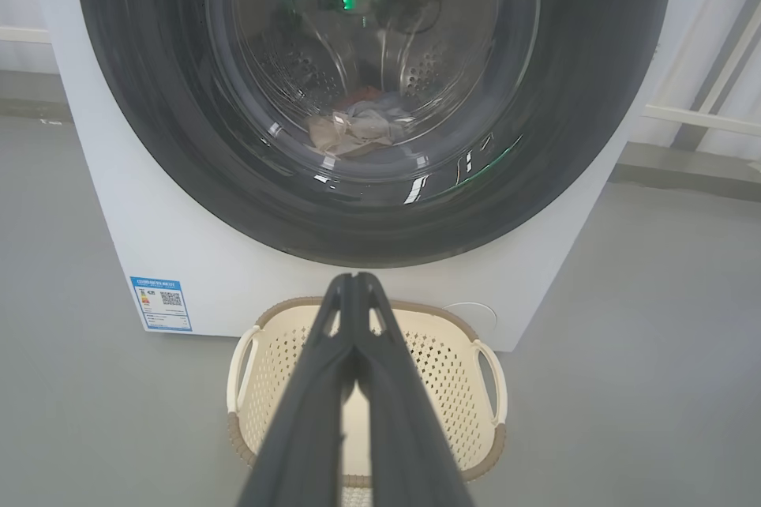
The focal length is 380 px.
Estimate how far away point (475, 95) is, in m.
0.39
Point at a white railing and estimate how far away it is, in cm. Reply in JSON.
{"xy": [9, 34], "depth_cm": 105.3}
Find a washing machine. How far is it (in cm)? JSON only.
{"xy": [308, 81], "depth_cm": 38.9}
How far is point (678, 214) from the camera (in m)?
1.22
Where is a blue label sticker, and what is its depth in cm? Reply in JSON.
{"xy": [157, 292], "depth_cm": 54.4}
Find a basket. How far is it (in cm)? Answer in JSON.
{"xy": [441, 339], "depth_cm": 54.9}
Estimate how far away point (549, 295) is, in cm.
82.0
